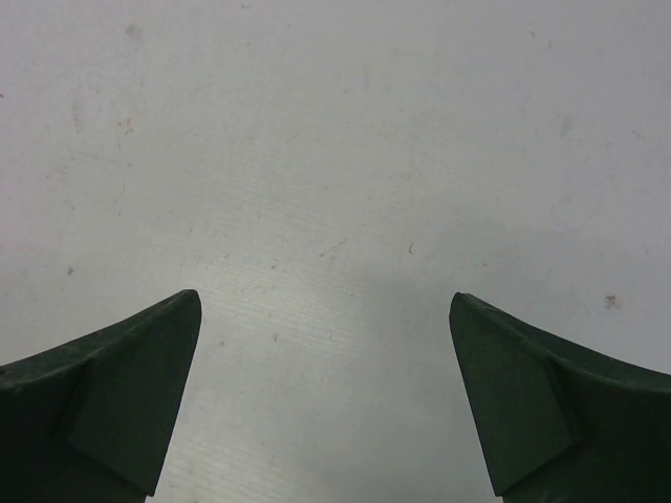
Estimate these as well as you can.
Query: Which is more close to camera, the point at <624, 45> or the point at <511, 243>?
Result: The point at <511, 243>.
Query: The point at <324, 414> vs the point at <114, 384>: how much deeper into the scene is the first? I need it in cm.
Result: 18.3 cm.
Query: Please give distance of the point at <56, 252> from the point at <411, 30>. I need it in cm.
Result: 34.4 cm.
Query: So how far away from us is the point at <56, 252> in this picture? I need it in cm.
Result: 31.3 cm.
Query: is the point at <411, 30> more distant from the lens than the point at <194, 400>
True or false?
Result: True.
Query: Please determine how far apart the point at <511, 243> and the point at <194, 400> are. I need it in cm.
Result: 25.0 cm.
